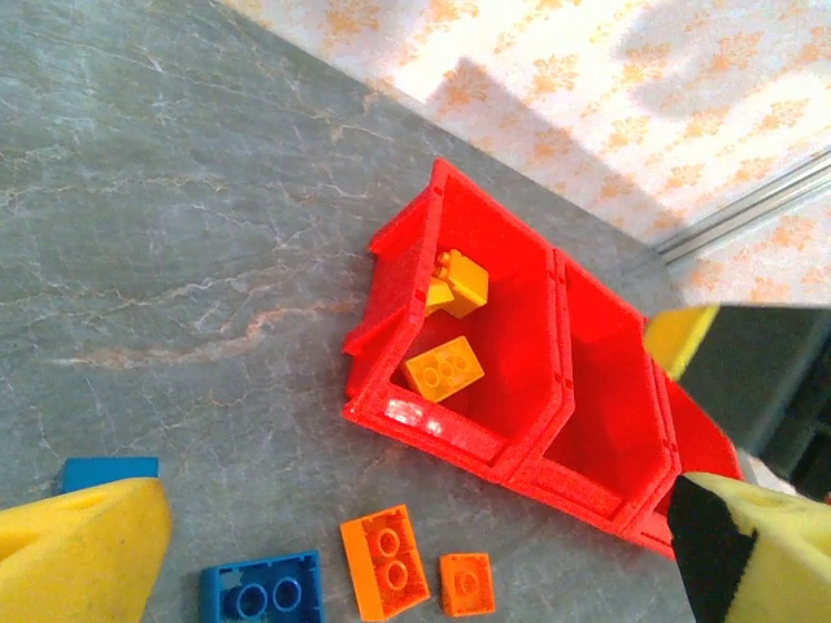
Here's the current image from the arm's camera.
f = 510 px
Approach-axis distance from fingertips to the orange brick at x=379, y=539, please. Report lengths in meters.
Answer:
Looks like 0.115 meters.
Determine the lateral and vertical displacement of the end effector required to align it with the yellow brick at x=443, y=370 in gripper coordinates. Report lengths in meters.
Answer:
The alignment correction needed for the yellow brick at x=443, y=370 in the gripper frame is 0.018 meters to the right and 0.112 meters down.
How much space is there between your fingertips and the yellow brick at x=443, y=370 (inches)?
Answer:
About 9.8 inches.
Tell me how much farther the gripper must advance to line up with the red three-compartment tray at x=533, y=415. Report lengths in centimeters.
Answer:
That'd be 18.9 centimeters.
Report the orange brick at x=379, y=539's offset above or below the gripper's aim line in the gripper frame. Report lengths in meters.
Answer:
The up/down move of the end effector in its own frame that lines it up with the orange brick at x=379, y=539 is 0.147 meters down.
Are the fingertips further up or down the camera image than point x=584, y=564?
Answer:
The fingertips are further up in the camera image.
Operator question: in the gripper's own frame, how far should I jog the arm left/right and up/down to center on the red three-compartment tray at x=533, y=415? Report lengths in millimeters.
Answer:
It's 73 millimeters to the right and 124 millimeters down.
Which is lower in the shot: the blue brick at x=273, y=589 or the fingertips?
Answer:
The blue brick at x=273, y=589 is lower in the shot.
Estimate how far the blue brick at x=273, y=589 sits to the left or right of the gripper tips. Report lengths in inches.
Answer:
It's 2.4 inches to the left.
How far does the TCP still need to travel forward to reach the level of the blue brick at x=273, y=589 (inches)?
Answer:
3.0 inches along the approach axis.
